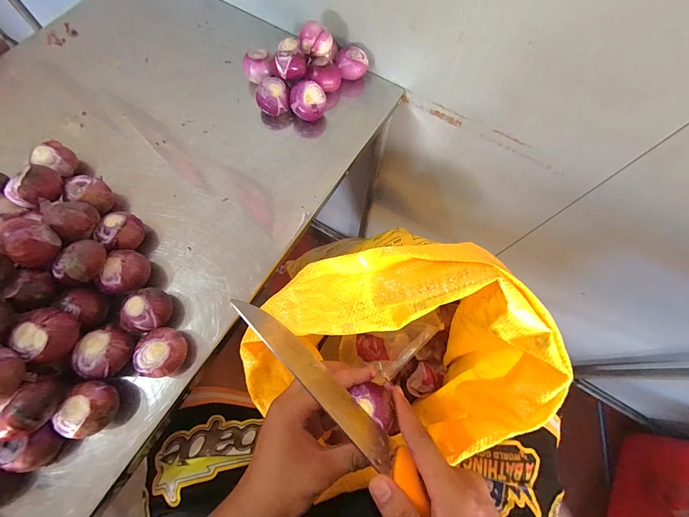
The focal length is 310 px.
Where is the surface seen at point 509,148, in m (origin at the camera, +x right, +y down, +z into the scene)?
(0.274, -0.183, 0.518)

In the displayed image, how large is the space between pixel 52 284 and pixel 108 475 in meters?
0.214

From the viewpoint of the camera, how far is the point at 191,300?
0.395 m

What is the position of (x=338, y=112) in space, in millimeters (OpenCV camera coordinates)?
(-10, -239, 509)

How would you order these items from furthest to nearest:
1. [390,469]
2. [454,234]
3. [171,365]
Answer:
[454,234], [171,365], [390,469]

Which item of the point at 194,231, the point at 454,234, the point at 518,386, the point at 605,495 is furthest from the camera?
the point at 605,495

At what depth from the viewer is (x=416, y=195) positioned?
0.751 m

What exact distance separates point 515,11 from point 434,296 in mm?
363

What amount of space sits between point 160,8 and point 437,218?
71.2 centimetres

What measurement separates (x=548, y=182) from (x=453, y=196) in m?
0.187

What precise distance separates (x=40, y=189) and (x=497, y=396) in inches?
23.23

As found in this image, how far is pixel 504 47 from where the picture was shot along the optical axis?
40.5 centimetres

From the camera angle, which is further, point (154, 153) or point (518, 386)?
point (154, 153)

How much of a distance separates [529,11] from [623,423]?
1329 mm

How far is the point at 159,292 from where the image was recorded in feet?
1.213

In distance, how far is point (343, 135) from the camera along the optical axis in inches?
19.26

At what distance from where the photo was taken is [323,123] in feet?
1.683

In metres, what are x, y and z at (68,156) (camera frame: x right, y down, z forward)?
(-0.388, -0.143, 0.436)

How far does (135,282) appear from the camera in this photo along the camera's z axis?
0.372 metres

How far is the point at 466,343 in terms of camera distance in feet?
1.322

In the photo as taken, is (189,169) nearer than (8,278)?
No

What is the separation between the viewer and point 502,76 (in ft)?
1.426

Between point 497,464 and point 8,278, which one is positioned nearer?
point 8,278
